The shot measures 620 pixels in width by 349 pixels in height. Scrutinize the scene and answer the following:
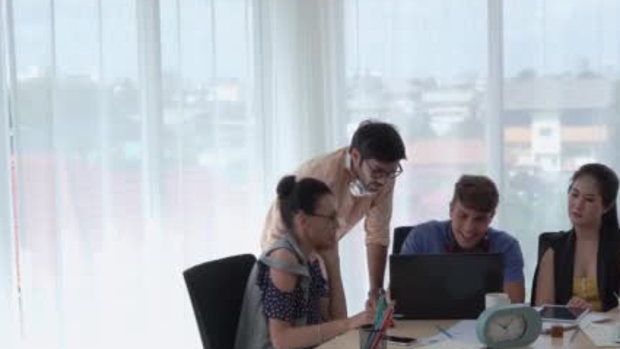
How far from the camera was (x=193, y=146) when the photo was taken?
3964mm

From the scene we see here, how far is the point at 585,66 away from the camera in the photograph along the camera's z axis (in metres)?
3.79

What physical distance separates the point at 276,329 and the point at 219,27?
6.67 feet

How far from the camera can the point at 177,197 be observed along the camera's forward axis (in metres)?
3.87

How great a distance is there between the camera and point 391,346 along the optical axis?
2.34 meters

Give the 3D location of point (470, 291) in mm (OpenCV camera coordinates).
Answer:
(508, 370, 2650)

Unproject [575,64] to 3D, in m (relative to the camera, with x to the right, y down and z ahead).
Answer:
(1.21, -0.50, 3.81)

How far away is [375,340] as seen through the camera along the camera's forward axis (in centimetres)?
221

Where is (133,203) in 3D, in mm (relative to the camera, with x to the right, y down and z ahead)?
(-750, 125, 3650)

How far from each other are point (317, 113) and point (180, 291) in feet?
4.04

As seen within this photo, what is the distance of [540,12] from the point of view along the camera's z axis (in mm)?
3878

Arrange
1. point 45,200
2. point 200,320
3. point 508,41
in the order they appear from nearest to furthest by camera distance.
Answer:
point 200,320 → point 45,200 → point 508,41

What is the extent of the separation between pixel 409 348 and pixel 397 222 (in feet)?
6.51

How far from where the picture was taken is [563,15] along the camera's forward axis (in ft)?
12.5

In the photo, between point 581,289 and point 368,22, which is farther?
point 368,22

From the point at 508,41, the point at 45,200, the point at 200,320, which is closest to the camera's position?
the point at 200,320

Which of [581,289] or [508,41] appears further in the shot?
[508,41]

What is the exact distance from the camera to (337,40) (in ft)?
14.5

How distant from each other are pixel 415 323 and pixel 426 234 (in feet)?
1.75

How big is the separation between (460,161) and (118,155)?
5.34 ft

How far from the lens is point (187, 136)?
3.93 meters

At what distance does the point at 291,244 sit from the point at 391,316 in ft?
1.18
